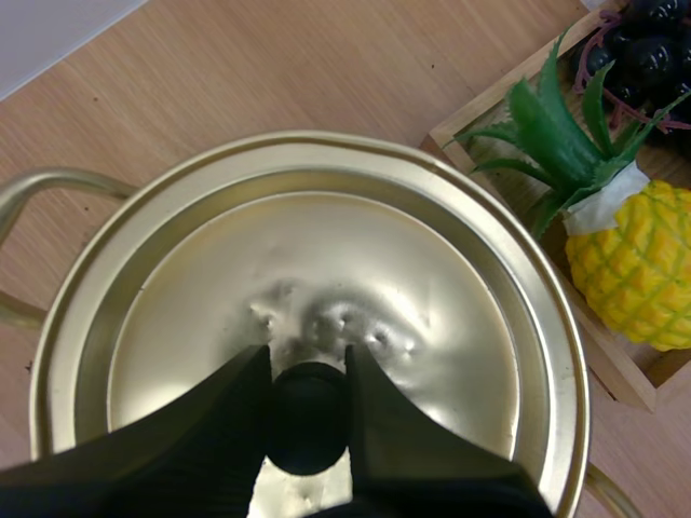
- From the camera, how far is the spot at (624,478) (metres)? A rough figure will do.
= 0.20
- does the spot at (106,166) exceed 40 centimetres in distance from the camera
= No
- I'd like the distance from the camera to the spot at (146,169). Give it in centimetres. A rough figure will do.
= 21
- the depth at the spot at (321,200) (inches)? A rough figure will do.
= 6
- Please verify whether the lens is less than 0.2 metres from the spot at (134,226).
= Yes
